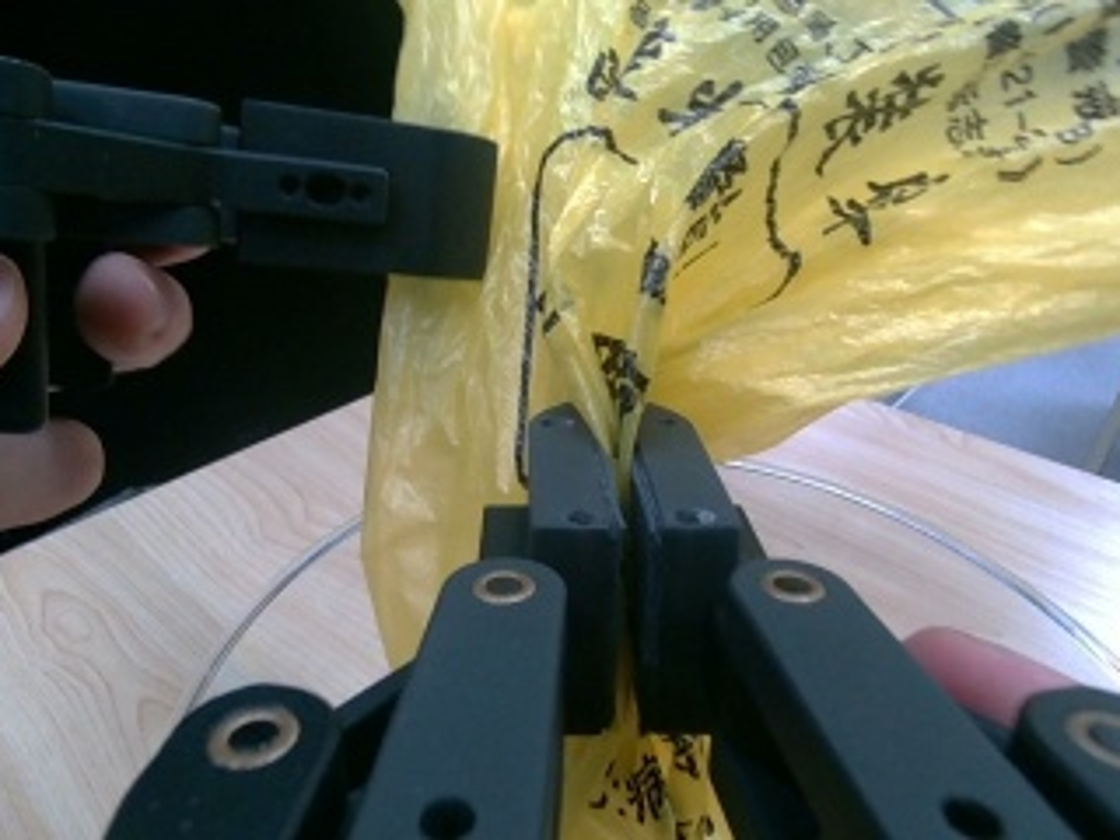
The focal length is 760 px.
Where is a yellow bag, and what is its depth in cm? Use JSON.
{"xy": [848, 201], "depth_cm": 10.4}
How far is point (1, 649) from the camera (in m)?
0.341
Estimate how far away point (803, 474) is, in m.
0.465
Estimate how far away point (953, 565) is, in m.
0.394
